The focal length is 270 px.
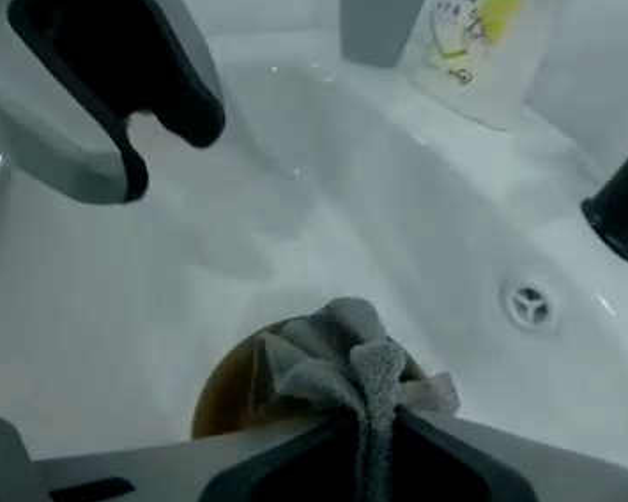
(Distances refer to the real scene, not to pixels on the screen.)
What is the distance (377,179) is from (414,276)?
0.245 feet

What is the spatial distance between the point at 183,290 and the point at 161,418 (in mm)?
92

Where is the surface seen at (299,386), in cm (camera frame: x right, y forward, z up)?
(-0.8, 10.9, -5.8)

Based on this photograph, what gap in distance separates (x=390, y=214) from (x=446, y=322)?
0.084 meters

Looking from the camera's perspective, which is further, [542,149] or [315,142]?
[315,142]

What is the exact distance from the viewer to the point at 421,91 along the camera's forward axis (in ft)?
0.566

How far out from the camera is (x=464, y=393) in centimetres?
14.3

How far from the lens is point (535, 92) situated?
6.18 inches

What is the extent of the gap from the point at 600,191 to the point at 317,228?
0.649ft

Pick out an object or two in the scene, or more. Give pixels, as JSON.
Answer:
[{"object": "cloth", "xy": [342, 361]}, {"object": "bowl", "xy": [223, 393]}]

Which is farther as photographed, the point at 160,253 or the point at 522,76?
the point at 160,253

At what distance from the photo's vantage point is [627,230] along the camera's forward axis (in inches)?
2.91

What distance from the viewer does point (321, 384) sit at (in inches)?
4.03

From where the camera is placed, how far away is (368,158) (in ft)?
0.615

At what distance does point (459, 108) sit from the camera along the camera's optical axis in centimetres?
14.9

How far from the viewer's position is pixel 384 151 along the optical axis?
17.1 cm

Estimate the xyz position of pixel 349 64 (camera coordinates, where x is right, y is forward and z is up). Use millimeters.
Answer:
(23, 206, 161)

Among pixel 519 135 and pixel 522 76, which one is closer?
pixel 522 76
